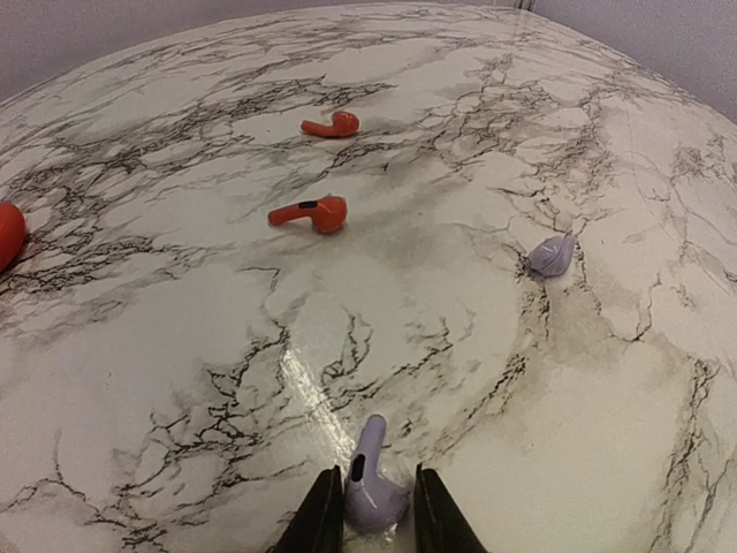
- From the camera's point of view, is the spot at pixel (98, 85) more than 16 cm away? Answer yes or no.
- yes
- What's the camera depth reading for the spot at pixel (523, 203)? Round it. Tell me briefly.
- Depth: 18 cm.
- whether the spot at pixel (58, 100) is farther from the viewer than the spot at pixel (198, 502)
Answer yes or no.
- yes
- the spot at pixel (206, 32) or the spot at pixel (656, 76) nearer to camera
Tell me briefly.
- Pretty sure it's the spot at pixel (206, 32).
- Work out how far the spot at pixel (274, 248) is from the camera's viewpoint. Round it. Tell me briefly.
- Approximately 15 cm.
- what is distance between the spot at pixel (198, 502) and the spot at pixel (656, 76)
Round it. Tell me briefly.
- That's roughly 74 cm.
